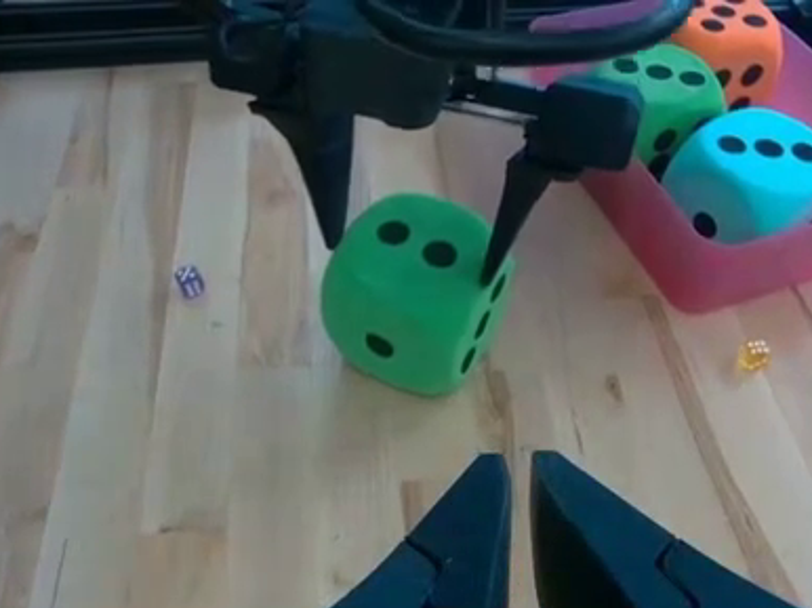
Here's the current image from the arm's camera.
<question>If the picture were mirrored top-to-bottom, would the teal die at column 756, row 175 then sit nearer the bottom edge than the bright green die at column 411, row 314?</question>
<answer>yes</answer>
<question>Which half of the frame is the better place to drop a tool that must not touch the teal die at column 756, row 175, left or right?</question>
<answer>left</answer>
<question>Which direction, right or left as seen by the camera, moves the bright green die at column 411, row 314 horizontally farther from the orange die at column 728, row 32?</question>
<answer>left</answer>
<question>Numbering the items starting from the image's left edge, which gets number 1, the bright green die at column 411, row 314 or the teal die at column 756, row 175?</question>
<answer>the bright green die</answer>
